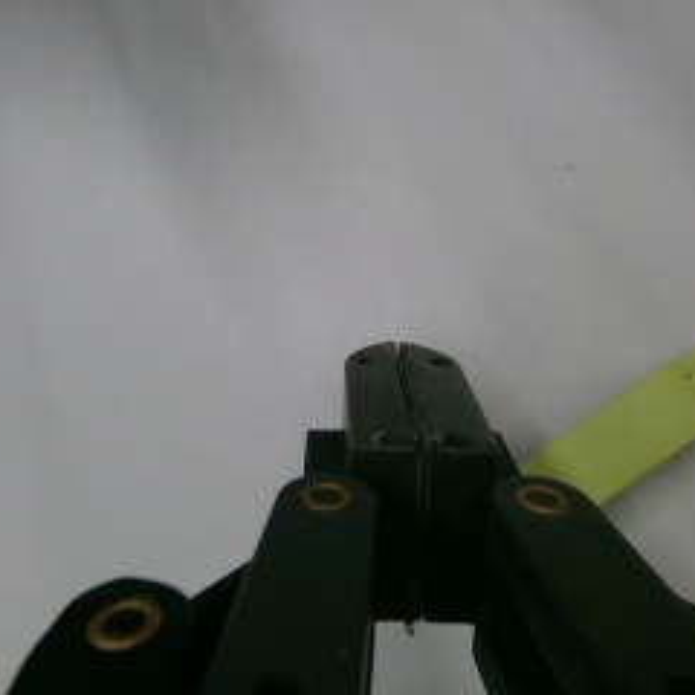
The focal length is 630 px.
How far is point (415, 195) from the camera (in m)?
0.145
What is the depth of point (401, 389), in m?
0.091
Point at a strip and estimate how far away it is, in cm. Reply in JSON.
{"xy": [650, 421], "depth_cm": 10.7}
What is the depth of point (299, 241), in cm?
14.6
